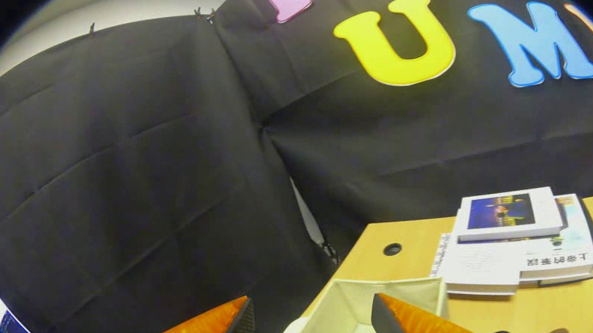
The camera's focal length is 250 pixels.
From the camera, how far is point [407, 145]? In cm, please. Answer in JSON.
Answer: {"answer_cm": 70.6}
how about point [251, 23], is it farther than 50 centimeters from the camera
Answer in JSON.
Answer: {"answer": true}
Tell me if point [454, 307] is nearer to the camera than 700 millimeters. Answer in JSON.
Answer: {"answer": true}
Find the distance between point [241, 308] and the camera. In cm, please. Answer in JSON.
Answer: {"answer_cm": 11.0}
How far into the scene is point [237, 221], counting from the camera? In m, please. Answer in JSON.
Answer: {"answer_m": 0.817}
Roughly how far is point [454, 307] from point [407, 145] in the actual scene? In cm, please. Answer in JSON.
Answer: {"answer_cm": 54.4}
